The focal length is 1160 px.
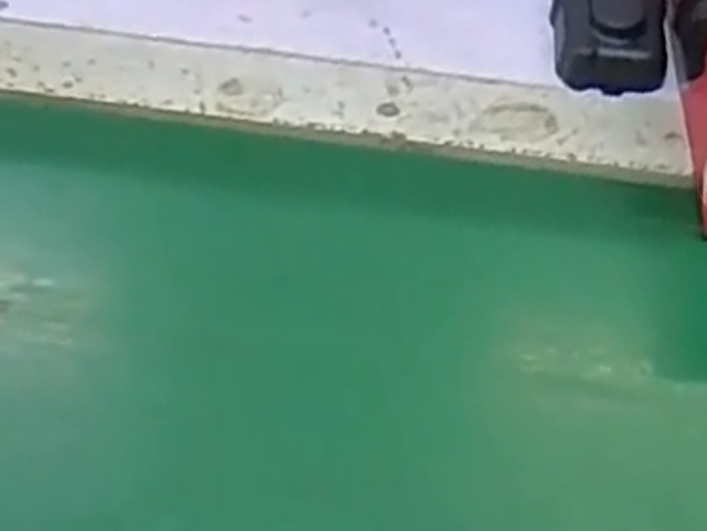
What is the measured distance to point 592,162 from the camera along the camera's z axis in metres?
0.502

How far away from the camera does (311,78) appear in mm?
539

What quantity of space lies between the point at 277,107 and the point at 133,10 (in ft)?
0.336

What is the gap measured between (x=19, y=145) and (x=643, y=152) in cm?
26.6

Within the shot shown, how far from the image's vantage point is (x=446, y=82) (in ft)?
1.782

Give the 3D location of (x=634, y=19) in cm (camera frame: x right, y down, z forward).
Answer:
(13.1, -11.3, 54.2)

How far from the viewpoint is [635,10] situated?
54.6cm

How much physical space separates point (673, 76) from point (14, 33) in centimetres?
30.7

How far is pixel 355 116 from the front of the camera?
1.711 feet

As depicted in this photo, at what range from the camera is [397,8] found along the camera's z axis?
583mm

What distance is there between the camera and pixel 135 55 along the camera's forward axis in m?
0.546

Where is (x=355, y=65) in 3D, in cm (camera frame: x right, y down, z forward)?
(0.2, -9.2, 54.8)

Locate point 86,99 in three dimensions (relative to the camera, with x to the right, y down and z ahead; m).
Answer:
(-0.116, -0.071, 0.522)

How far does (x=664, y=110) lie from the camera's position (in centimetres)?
53.1

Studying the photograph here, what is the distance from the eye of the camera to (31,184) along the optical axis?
482 millimetres
